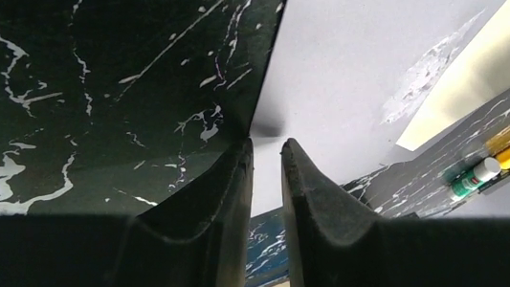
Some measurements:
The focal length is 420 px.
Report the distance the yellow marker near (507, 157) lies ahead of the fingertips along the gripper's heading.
about 0.158 meters
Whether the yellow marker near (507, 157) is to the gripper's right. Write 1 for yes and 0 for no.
1
